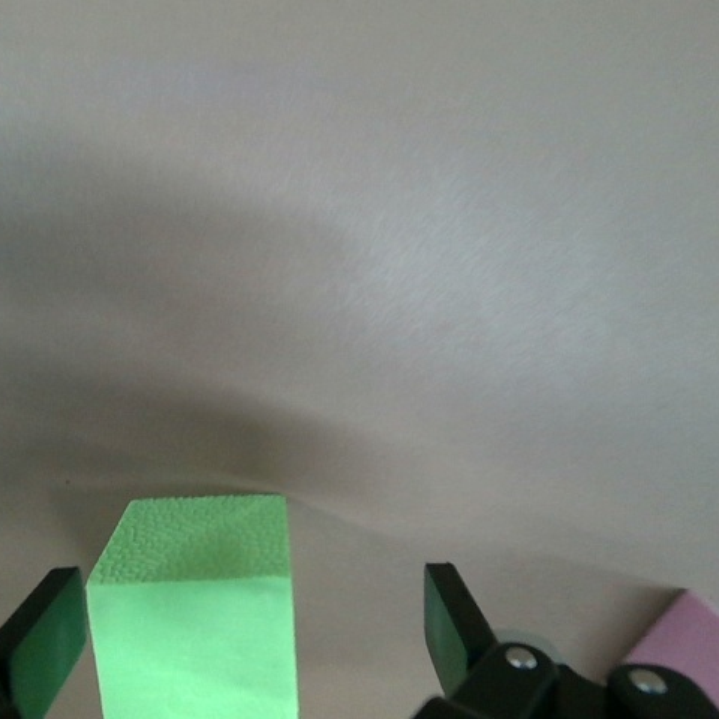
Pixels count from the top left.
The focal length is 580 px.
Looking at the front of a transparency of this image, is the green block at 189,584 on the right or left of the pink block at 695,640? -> Left.
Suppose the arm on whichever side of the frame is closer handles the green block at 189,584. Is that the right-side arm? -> No.
